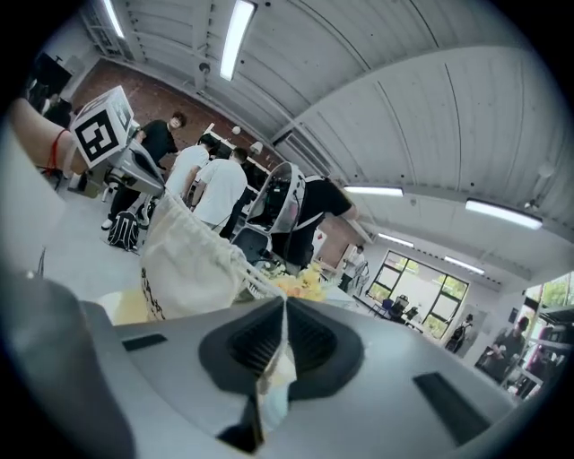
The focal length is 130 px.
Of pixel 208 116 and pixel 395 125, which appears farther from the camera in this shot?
pixel 208 116

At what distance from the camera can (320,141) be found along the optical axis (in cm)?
231.9

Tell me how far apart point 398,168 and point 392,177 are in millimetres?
285

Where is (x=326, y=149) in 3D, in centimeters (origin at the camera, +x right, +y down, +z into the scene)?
(75.6, -166.2, 246.8)

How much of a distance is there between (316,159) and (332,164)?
363mm

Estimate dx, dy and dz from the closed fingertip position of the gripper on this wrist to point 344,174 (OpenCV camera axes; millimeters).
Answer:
(1332, -1388, 2833)

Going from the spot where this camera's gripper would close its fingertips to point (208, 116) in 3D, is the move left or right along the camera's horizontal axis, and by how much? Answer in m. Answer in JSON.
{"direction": "left", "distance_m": 1.648}

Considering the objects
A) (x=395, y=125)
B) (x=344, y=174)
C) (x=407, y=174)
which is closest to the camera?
(x=395, y=125)

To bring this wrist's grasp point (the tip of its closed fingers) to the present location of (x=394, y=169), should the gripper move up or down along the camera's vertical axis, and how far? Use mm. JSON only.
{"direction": "up", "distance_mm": 1116}

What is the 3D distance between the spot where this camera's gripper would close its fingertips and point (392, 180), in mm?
3039

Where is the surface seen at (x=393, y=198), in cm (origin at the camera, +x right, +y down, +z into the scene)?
(237.4, -72.9, 259.1)

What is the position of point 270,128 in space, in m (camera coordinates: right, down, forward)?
(-0.421, -2.314, 2.627)

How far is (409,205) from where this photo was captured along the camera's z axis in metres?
2.415

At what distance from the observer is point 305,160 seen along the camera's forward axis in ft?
8.963

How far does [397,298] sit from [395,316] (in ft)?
3.051

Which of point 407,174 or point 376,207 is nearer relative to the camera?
point 407,174

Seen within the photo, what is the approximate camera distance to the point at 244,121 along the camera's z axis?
2335 millimetres

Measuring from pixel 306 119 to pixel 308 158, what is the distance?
0.803m

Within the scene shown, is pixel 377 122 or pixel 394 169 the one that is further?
pixel 394 169

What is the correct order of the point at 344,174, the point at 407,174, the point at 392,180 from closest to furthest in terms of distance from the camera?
the point at 407,174
the point at 392,180
the point at 344,174

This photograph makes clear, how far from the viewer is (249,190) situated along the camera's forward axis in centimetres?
236.3

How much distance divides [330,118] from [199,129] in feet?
8.171

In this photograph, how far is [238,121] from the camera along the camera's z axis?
2313 millimetres

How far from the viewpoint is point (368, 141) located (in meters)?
1.708

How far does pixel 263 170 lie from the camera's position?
235.6 cm

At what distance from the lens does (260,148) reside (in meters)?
2.246

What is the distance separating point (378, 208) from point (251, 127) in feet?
12.583
